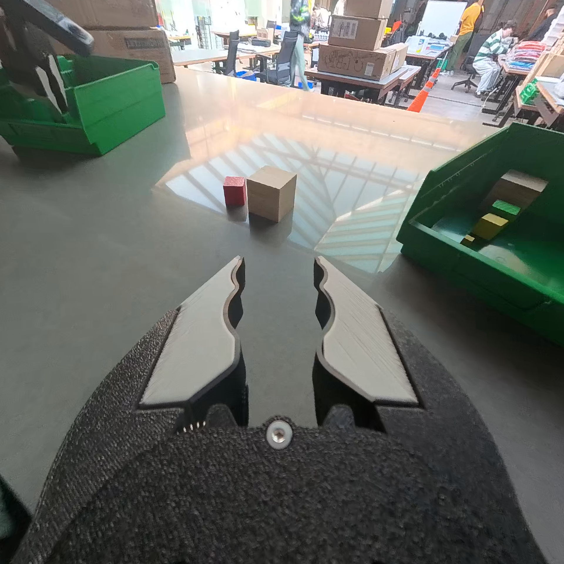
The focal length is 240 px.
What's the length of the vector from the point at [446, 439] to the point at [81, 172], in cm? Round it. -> 56
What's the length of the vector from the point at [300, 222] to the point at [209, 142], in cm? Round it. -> 33
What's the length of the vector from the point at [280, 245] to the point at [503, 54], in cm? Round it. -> 729
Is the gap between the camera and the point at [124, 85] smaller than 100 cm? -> yes
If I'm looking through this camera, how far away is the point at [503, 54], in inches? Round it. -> 176
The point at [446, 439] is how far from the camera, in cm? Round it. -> 5
